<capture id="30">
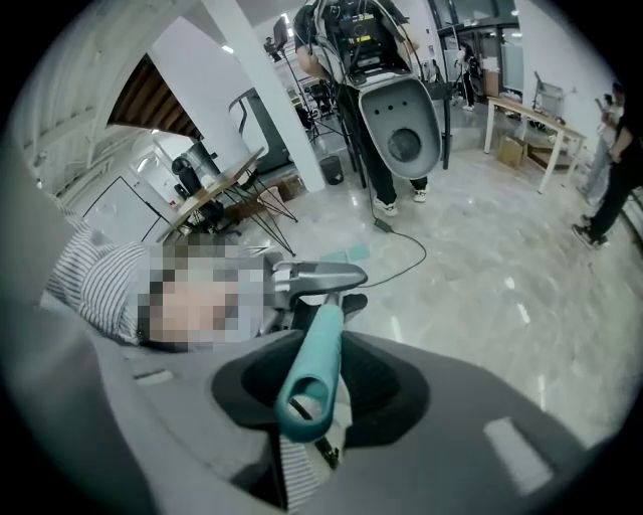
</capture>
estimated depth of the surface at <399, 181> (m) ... 1.3
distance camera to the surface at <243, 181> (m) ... 1.8
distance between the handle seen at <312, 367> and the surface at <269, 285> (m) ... 0.1
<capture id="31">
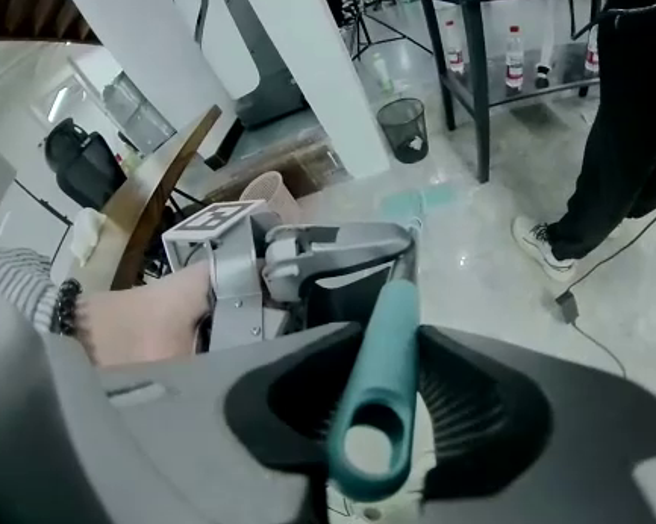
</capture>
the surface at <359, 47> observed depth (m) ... 1.0
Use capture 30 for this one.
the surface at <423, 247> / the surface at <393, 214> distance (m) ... 0.4
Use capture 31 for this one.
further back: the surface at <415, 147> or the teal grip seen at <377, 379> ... surface at <415, 147>
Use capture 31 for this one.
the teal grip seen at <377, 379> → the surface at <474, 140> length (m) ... 1.3
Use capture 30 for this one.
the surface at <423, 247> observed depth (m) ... 0.9
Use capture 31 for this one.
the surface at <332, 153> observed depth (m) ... 1.0
